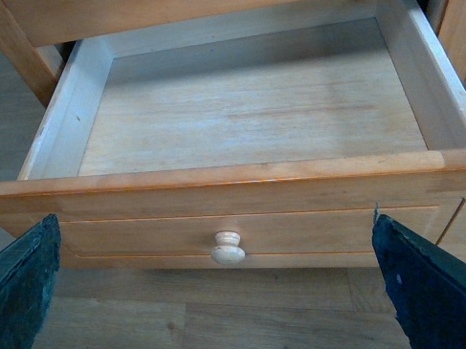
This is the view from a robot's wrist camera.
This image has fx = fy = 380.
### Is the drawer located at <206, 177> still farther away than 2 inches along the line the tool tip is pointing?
Yes

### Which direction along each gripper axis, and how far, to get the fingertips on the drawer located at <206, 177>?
Right by 0.4 inches; down by 2.8 inches; forward by 4.7 inches

